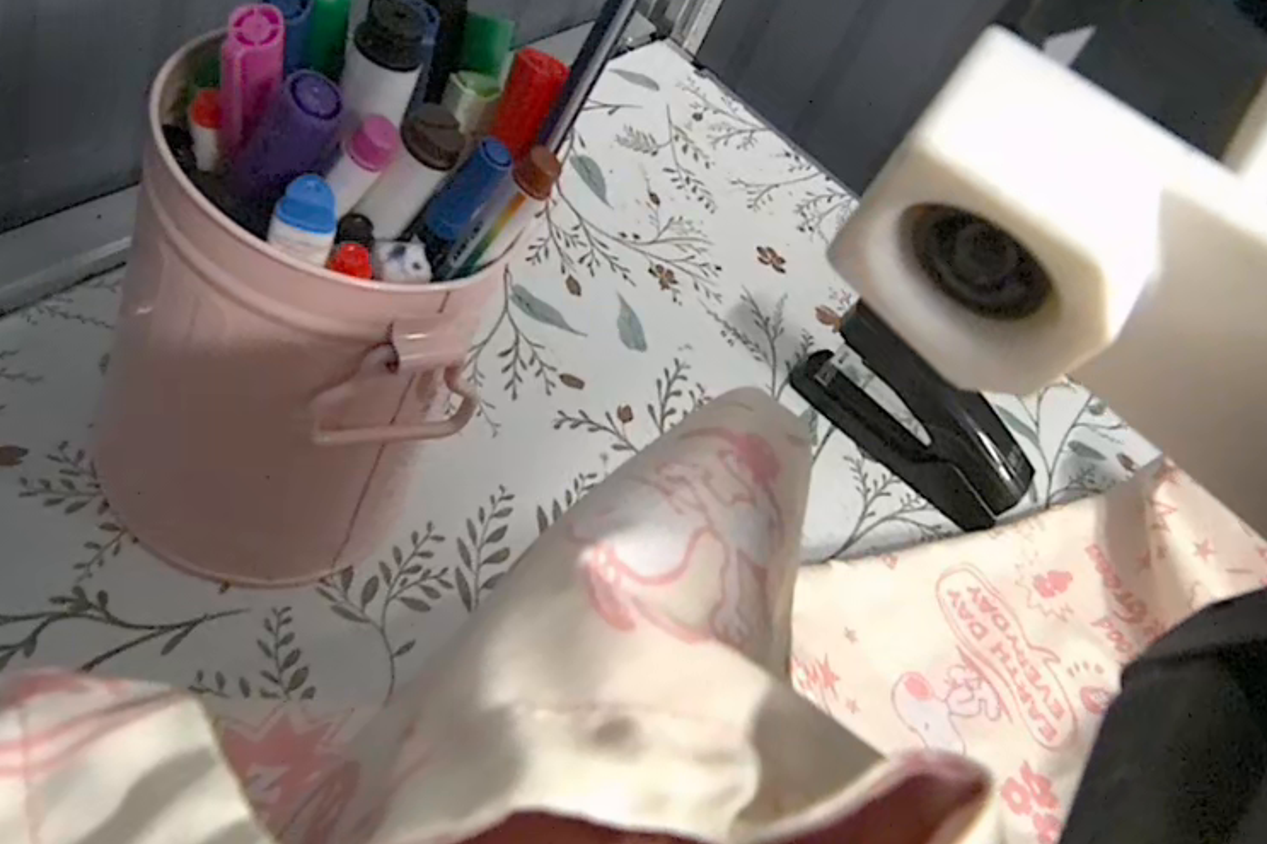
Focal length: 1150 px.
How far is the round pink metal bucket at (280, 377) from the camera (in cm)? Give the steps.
Actual size ≈ 8.6 cm
Edge pixels: (122, 293), (469, 347)
Apparent size = sqrt((469 - 122)^2 + (347 - 293)^2) = 351 px
Depth = focal length * actual size / apparent size = 1150 * 8.6 / 351 = 28.2 cm
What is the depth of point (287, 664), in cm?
31.2
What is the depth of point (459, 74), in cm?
29.3
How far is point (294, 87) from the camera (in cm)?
24.7
